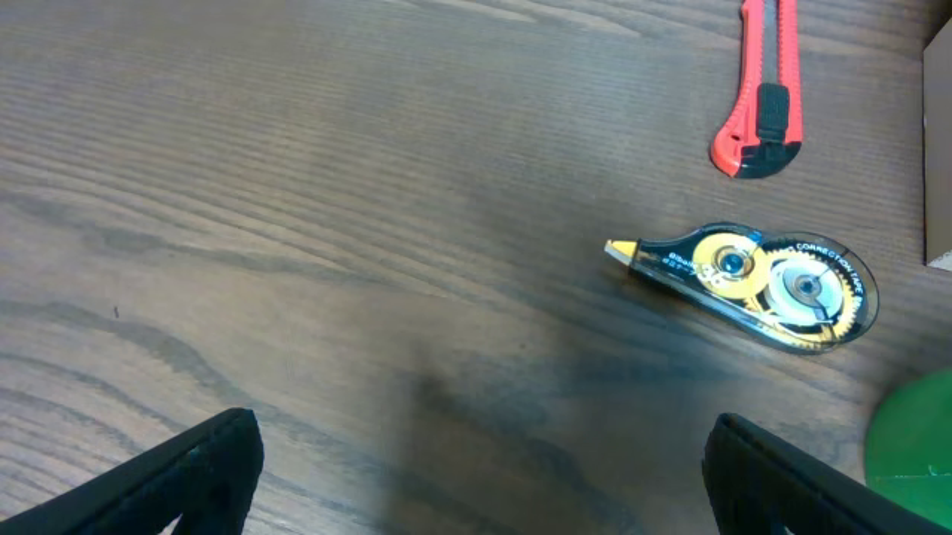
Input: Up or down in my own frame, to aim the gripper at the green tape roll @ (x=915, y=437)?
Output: down
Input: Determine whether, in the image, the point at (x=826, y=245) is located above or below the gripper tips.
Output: Above
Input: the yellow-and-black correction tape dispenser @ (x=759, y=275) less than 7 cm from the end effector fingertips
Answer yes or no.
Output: No
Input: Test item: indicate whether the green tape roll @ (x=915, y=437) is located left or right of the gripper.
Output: right
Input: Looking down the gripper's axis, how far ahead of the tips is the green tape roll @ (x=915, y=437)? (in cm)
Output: 4.7
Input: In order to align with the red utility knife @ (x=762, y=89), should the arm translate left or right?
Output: right
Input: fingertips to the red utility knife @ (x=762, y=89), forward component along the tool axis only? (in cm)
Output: 20.0
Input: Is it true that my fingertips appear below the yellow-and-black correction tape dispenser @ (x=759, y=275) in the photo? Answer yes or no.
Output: Yes
